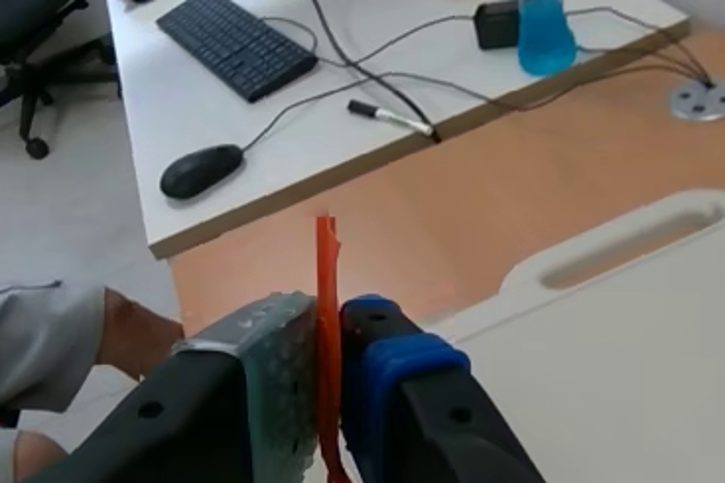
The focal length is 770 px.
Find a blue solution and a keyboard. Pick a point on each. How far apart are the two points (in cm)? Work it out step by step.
Blue solution: at (546, 44), depth ≈ 89.7 cm
Keyboard: at (231, 44), depth ≈ 114.3 cm
Gap across the image ≈ 43.1 cm
Depth gap = 114.3 − 89.7 = 24.6 cm
Straight-line distance = √(gap across the image² + depth gap²) = √(43.1² + 24.6²) = 49.6 cm
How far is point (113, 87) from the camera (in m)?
2.836
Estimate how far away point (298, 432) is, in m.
0.121
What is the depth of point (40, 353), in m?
1.128
